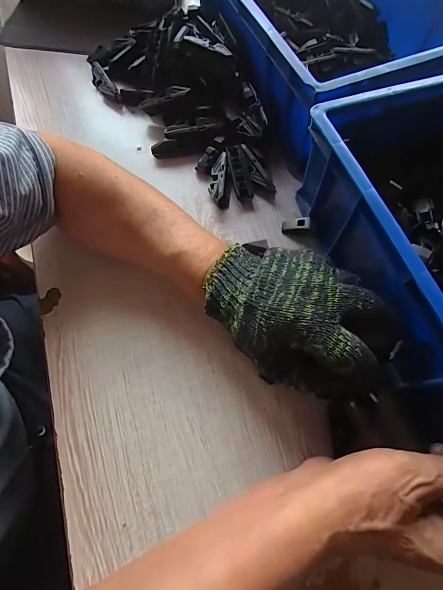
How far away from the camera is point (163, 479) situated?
0.297m

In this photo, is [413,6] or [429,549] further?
[413,6]

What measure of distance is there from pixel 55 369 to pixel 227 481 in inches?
7.21

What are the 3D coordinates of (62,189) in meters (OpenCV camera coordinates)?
(-0.137, -0.096, 0.290)

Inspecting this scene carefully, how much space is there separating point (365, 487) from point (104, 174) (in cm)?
31.3

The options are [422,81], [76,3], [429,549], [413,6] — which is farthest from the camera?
[76,3]

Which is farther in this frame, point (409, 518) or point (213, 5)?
point (213, 5)

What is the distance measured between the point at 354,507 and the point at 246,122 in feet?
1.252

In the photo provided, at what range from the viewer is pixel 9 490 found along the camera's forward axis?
0.350m

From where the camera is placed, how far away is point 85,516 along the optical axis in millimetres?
293

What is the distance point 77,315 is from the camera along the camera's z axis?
345 mm

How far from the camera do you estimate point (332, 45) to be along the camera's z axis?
0.420 metres

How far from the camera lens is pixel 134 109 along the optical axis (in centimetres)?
42.4

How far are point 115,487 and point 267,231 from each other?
27.4cm

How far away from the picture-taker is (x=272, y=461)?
0.962ft

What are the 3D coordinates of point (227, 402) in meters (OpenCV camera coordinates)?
(0.008, 0.094, 0.315)

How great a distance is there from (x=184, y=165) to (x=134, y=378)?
254 mm

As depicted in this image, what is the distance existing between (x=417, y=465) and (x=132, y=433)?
22.3cm

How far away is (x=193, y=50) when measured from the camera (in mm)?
371

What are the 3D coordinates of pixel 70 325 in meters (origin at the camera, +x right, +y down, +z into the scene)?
(-0.144, 0.025, 0.341)

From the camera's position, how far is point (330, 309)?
0.771 ft

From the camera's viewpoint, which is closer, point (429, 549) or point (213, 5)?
point (429, 549)

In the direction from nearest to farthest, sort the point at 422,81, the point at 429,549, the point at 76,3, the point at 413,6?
the point at 429,549 < the point at 422,81 < the point at 413,6 < the point at 76,3
